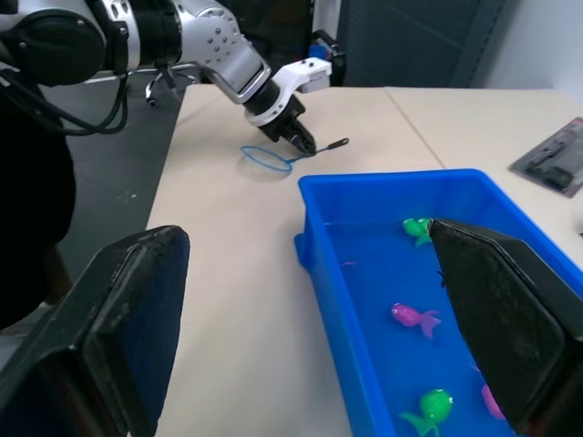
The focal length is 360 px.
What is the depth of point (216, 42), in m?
0.36
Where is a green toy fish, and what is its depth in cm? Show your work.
Location: (415, 227)
Endpoints: (415, 220), (418, 246)
Size in pixels = sqrt((418 - 415)**2 + (246 - 220)**2) = 26 px
Actual size ~ 2.8 cm
Depth = focal length * actual size / size in pixels = 360 * 2.8 / 26 = 38.8 cm
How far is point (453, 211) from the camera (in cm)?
37.7
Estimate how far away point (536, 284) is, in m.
0.06
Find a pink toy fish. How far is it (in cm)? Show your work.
Location: (404, 313)
Endpoints: (394, 305), (435, 326)
Size in pixels = sqrt((435 - 394)**2 + (326 - 305)**2) = 46 px
Actual size ~ 3.6 cm
Depth = focal length * actual size / size in pixels = 360 * 3.6 / 46 = 28.2 cm
